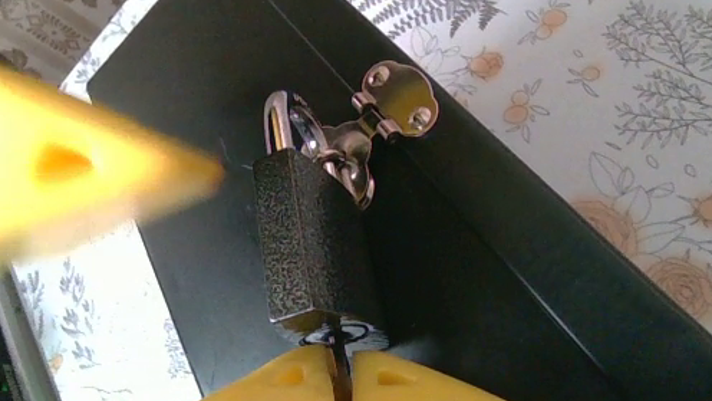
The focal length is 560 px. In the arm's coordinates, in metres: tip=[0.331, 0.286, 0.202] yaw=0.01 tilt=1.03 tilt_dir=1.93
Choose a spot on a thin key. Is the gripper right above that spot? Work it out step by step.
Thin key: at (333, 347)
Spot straight below the gripper: (344, 377)
Error right in the image ≈ 0.001 m
Error up in the image ≈ 0.004 m
Image right, in the arm's axes = (cos(yaw), sin(yaw)) = (cos(0.01), sin(0.01)) = (1.000, 0.010)
Image up, in the arm's axes = (-sin(yaw), cos(yaw)) = (-0.010, 1.000)
Move = error right * image right + error up * image up = 0.001 * (1.000, 0.010) + 0.004 * (-0.010, 1.000) = (0.001, 0.004) m
Target = tip + move = (0.331, 0.286) + (0.001, 0.004) = (0.332, 0.290) m
Distance to move = sqrt(0.001^2 + 0.004^2) = 0.004 m
Lined up (within 0.02 m)? 0.004 < 0.02, so yes
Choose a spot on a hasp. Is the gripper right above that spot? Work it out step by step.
Hasp: at (369, 127)
Spot straight below the gripper: (344, 377)
Error right in the image ≈ 0.005 m
Error up in the image ≈ 0.049 m
Image right, in the arm's axes = (cos(yaw), sin(yaw)) = (cos(0.01), sin(0.01)) = (1.000, 0.010)
Image up, in the arm's axes = (-sin(yaw), cos(yaw)) = (-0.010, 1.000)
Move = error right * image right + error up * image up = 0.005 * (1.000, 0.010) + 0.049 * (-0.010, 1.000) = (0.005, 0.049) m
Target = tip + move = (0.331, 0.286) + (0.005, 0.049) = (0.336, 0.335) m
Distance to move = sqrt(0.005^2 + 0.049^2) = 0.049 m
Lined up (within 0.02 m)? 0.049 >= 0.02, so no
